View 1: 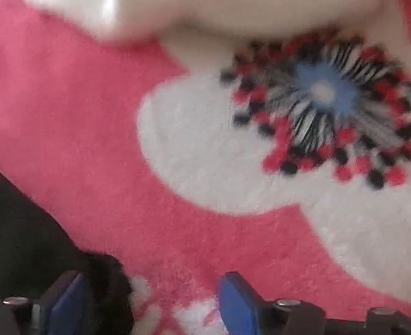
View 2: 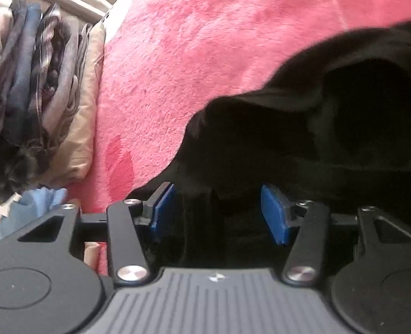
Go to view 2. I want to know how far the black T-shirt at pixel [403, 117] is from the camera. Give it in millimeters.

100

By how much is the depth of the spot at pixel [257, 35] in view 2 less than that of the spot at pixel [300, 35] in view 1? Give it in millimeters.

66

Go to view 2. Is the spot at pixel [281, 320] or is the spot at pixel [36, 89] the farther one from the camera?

spot at pixel [36, 89]

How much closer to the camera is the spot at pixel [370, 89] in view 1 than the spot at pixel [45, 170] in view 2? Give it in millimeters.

39

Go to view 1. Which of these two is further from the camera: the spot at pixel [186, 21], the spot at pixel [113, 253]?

spot at pixel [186, 21]

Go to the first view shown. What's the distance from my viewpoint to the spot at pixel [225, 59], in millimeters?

276

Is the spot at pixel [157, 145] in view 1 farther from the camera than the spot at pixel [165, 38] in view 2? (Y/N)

N.

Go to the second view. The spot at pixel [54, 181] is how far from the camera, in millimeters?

310

